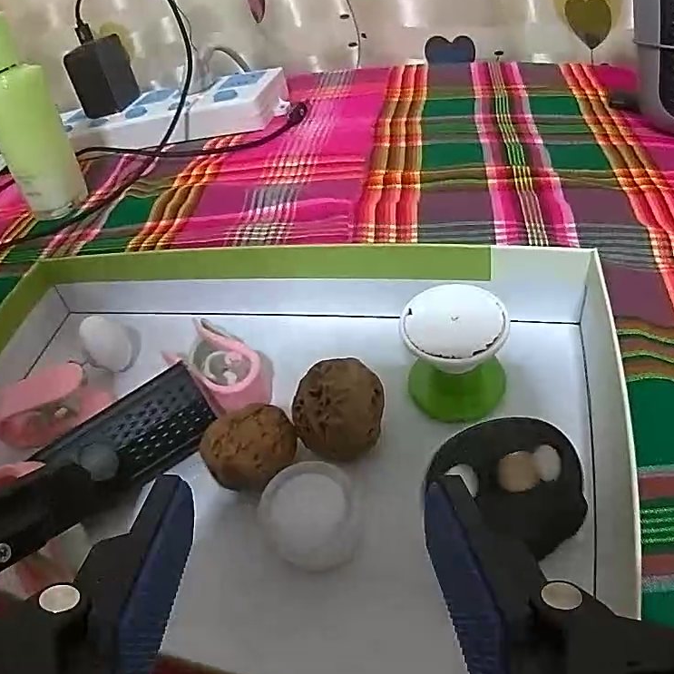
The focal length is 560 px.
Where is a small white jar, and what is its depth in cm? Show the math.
Location: (310, 512)
Edges: (260, 526), (354, 509)
Size in pixels = sqrt((354 - 260)^2 + (526 - 509)^2) = 96 px
Real size ≈ 2.7 cm
Distance = focal length * real size / size in pixels = 560 * 2.7 / 96 = 15.8 cm
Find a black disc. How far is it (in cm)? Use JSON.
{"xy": [515, 479], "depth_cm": 13.5}
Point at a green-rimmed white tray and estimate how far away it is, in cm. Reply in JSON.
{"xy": [606, 376], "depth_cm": 14.9}
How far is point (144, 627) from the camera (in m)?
0.079
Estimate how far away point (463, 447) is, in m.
0.141
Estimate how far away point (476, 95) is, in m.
0.367
